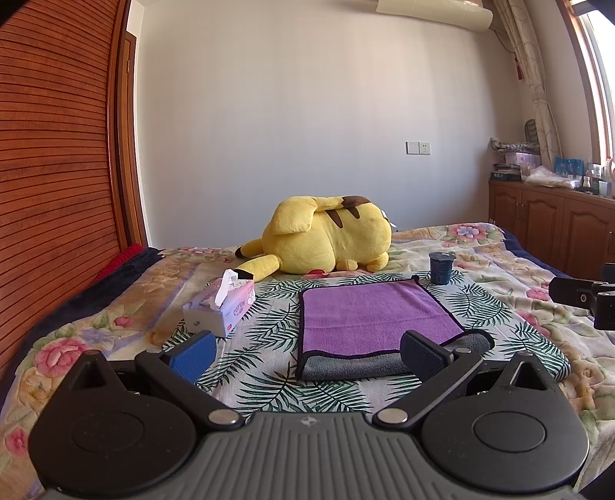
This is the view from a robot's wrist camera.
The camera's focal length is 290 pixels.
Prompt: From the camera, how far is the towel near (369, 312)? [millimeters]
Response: 513 mm.

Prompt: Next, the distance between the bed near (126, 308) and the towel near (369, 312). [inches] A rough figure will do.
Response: 21 in.

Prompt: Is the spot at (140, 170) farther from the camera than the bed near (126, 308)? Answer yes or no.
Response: Yes.

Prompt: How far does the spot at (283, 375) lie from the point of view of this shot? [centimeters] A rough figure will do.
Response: 37 cm.

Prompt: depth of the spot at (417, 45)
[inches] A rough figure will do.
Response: 54 in.

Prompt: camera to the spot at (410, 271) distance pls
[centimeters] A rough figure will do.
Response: 70 cm.

